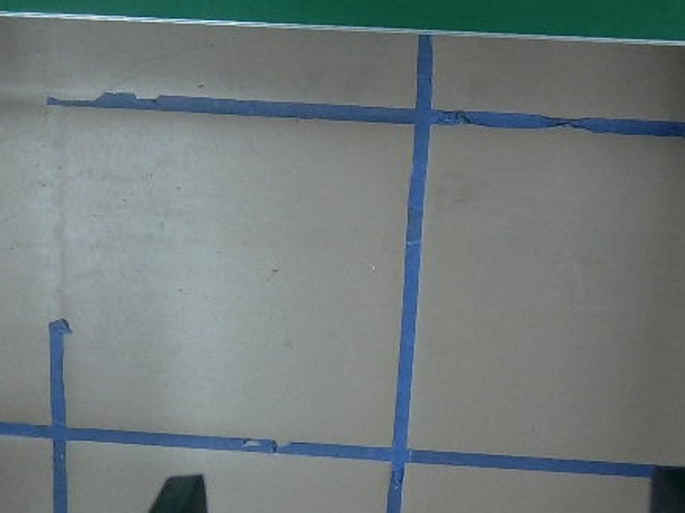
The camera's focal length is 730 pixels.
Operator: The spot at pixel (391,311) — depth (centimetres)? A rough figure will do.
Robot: Roughly 50 centimetres from the viewpoint.
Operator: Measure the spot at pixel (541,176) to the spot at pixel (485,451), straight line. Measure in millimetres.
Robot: Around 198 millimetres.
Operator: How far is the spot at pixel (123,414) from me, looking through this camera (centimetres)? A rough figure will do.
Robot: I'd estimate 53 centimetres.
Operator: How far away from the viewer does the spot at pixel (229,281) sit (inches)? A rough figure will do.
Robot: Looks like 20 inches.
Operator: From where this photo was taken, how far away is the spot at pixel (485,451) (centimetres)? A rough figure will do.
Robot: About 52 centimetres from the camera.
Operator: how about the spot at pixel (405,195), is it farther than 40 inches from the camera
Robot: Nope.
